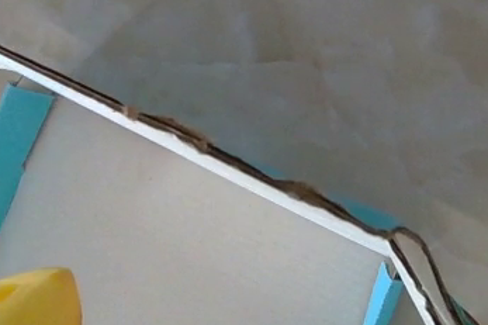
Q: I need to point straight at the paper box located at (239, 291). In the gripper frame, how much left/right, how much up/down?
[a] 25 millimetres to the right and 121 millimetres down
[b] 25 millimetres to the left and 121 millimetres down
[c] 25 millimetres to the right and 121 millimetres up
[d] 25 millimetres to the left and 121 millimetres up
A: [b]
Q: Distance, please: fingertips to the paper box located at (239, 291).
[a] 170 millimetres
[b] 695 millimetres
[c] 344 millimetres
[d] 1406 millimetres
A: [a]
